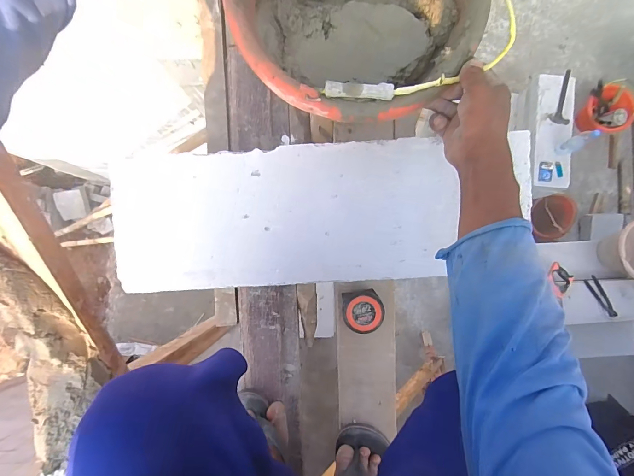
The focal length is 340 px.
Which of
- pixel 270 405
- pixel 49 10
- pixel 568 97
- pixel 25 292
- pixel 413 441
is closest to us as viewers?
pixel 49 10

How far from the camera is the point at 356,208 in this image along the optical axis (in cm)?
46.8

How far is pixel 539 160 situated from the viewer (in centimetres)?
150.1

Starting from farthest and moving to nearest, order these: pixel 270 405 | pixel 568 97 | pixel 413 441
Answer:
pixel 568 97 → pixel 270 405 → pixel 413 441

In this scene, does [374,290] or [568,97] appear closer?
[374,290]

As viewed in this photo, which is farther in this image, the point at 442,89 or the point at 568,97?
the point at 568,97

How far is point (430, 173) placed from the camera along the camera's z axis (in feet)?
1.472

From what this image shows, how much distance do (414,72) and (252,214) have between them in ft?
0.914

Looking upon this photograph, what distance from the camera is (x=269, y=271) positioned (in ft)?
1.572

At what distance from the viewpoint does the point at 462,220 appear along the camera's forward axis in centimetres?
34.1

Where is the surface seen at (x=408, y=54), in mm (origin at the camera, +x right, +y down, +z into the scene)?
(110, -218, 410)

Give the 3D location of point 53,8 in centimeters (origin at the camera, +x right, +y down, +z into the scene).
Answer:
(-13.5, -11.7, 18.7)

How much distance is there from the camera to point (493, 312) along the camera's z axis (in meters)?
0.277

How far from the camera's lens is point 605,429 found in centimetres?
125.2

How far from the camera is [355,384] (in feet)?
1.866

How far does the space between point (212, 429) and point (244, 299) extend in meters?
0.289

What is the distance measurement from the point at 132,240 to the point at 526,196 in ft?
1.794

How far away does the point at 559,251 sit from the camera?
1506 millimetres

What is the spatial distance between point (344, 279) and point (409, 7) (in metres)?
0.342

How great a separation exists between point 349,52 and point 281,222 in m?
0.227

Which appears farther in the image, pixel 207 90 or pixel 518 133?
pixel 207 90

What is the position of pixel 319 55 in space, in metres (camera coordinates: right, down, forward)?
(0.004, -0.212, 0.408)

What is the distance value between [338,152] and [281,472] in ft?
1.330
